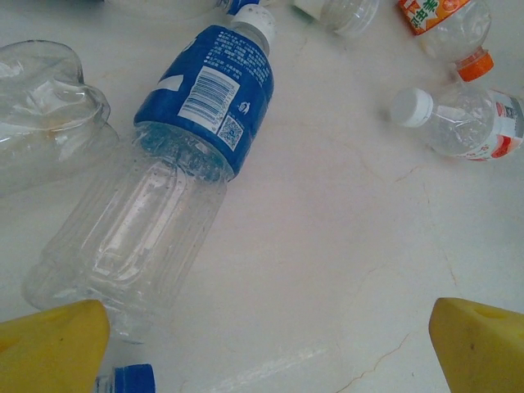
delta to the loose blue cap at <131, 379> (gripper frame)	Left 62 mm, down 67 mm, forward 25 mm
lateral gap from the gripper to the blue-label bottle at <196, 106>	Left 34 mm
forward reach from the fingertips to the blue-label bottle at <196, 106>	90 mm
EE vertical move in image to aim at the blue-label bottle at <196, 106>	Up
